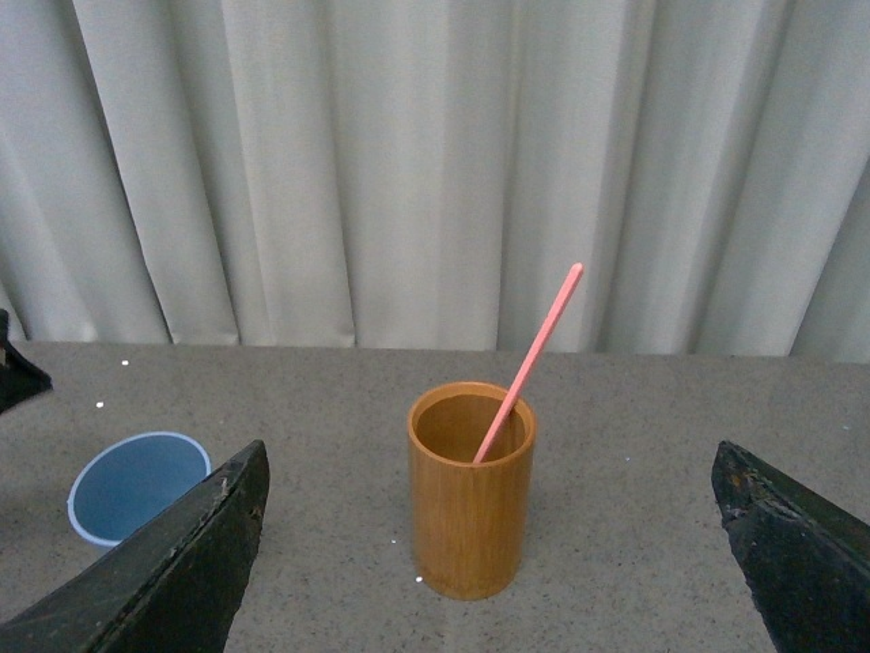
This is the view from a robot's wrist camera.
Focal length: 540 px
> How far are the fingers' ends from the chopstick at 530,357 in cm? A rough figure will do. Don't use digits.
twenty-five centimetres
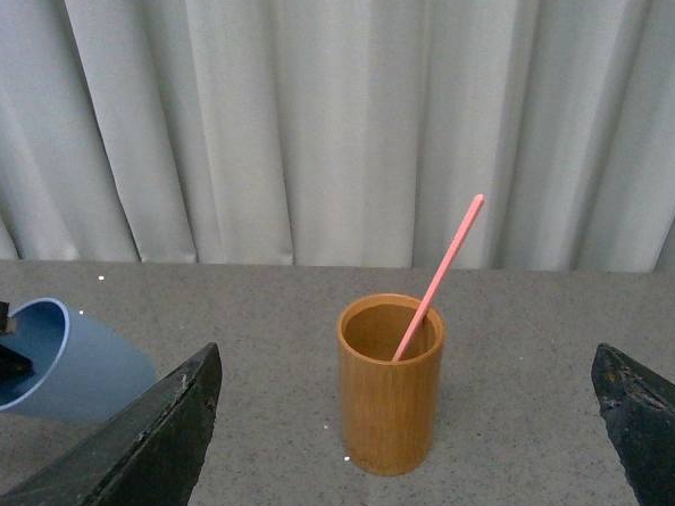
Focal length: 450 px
> How far are the fingers' ends from the chopstick at 440,278 in cm? A rough figure will do. Don't use digits.
twenty-five centimetres
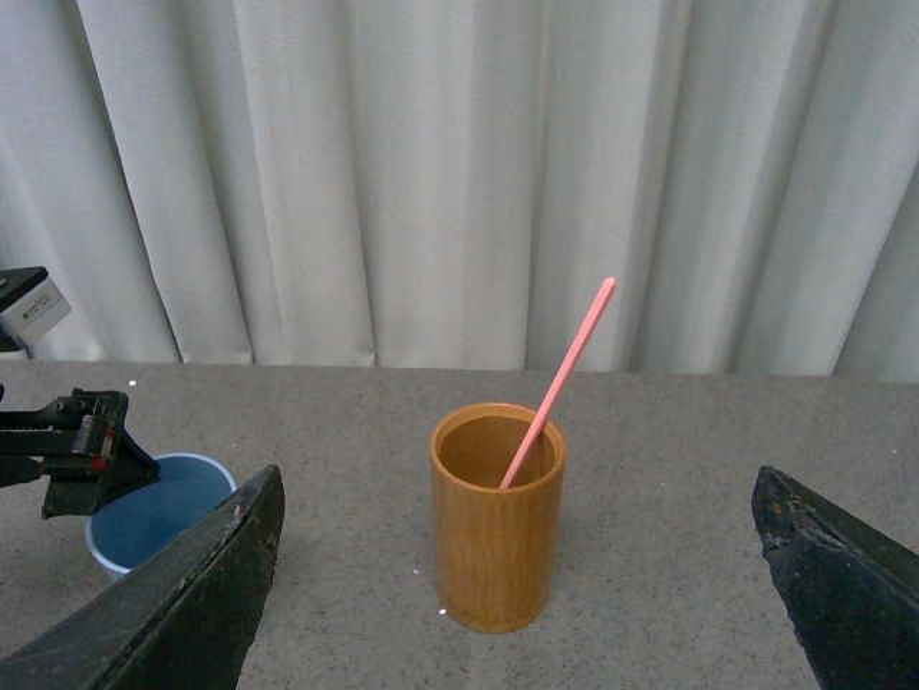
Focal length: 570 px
> How far are the fingers' ends from the chopstick in cm? A rough figure will do. Don't use digits.
twenty-five centimetres
